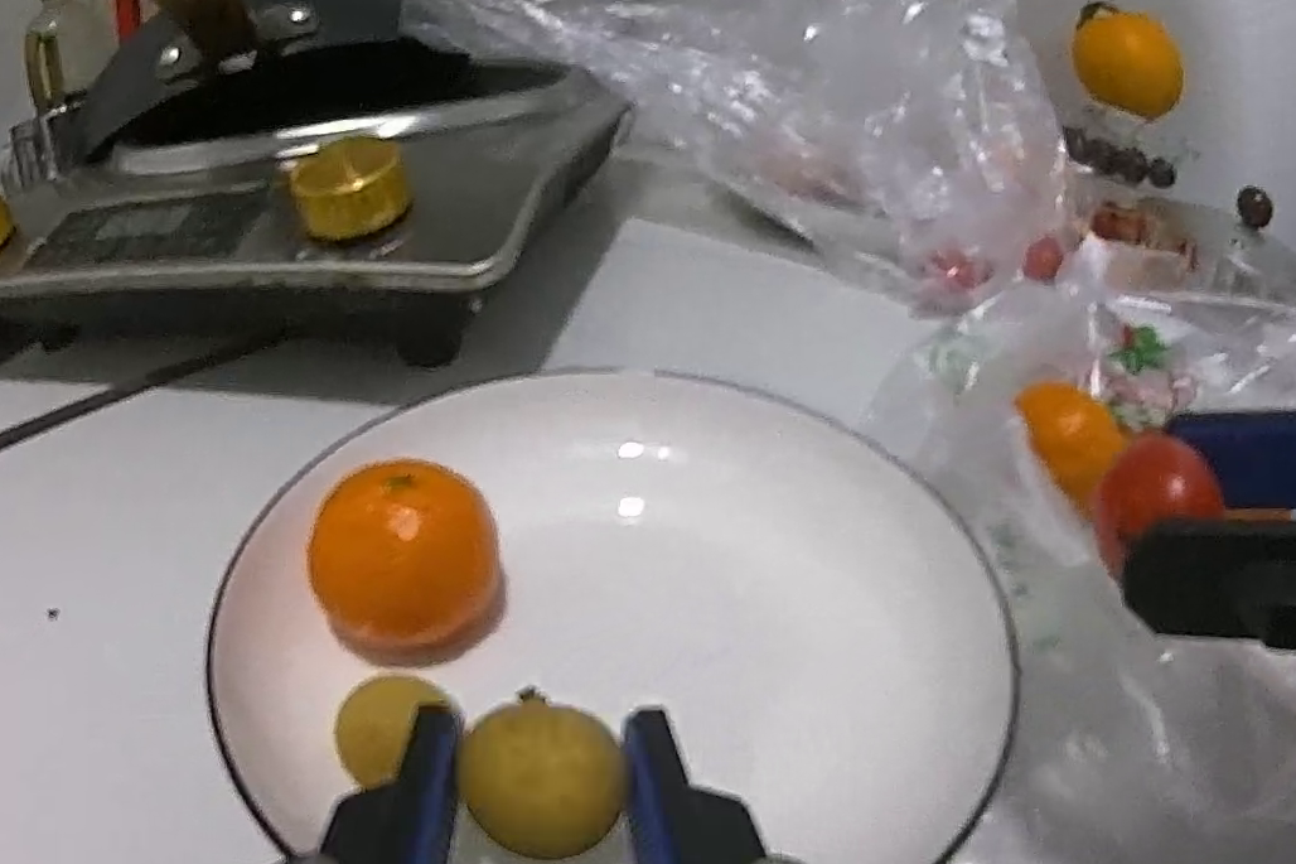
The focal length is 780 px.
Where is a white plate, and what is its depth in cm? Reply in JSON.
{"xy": [711, 553], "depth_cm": 20.4}
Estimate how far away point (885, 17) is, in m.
0.282
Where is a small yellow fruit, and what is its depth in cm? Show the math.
Pixel: (536, 770)
Edge pixels: (484, 718), (602, 836)
Apparent size = sqrt((602 - 484)**2 + (836 - 718)**2) = 167 px
True size ~ 2.4 cm
Depth = focal length * true size / apparent size = 780 * 2.4 / 167 = 11.2 cm
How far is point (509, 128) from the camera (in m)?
0.311
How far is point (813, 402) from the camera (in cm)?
27.8
